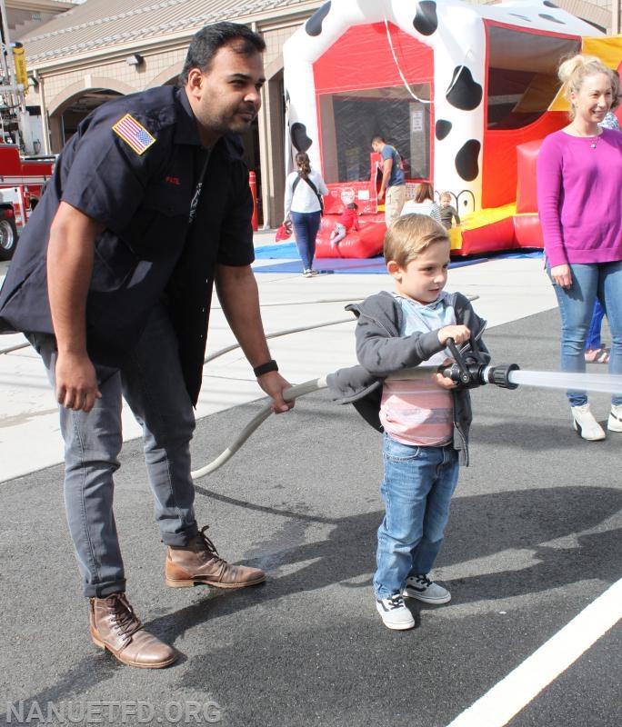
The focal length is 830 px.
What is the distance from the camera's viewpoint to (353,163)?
15414 mm

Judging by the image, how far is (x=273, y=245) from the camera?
1645 centimetres

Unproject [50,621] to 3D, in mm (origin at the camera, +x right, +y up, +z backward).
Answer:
(-881, -872, -2795)

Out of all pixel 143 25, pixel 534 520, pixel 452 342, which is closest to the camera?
pixel 452 342

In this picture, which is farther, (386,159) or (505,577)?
(386,159)

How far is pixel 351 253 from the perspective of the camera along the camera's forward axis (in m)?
13.4

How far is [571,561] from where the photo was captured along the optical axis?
308cm

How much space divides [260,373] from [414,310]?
0.73 m

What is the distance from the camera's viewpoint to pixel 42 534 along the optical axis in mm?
3479

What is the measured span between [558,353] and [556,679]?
4.33 meters

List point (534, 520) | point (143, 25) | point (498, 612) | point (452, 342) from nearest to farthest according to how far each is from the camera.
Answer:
point (452, 342), point (498, 612), point (534, 520), point (143, 25)

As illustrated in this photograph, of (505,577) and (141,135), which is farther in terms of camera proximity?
(505,577)

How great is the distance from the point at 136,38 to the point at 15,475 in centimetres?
2132

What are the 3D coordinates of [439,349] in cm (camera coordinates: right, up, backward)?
(36, 4, -232)

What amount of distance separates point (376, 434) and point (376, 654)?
216 centimetres

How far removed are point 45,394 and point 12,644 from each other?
342 centimetres

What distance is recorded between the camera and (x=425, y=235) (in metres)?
2.48

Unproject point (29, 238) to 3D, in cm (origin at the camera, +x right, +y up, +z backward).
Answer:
(-86, 38, -253)

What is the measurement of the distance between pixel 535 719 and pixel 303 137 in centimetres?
1373

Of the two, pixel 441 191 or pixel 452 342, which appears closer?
pixel 452 342

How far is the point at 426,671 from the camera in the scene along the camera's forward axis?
241 centimetres

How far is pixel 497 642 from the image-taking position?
8.35 ft

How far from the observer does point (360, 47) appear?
1392cm
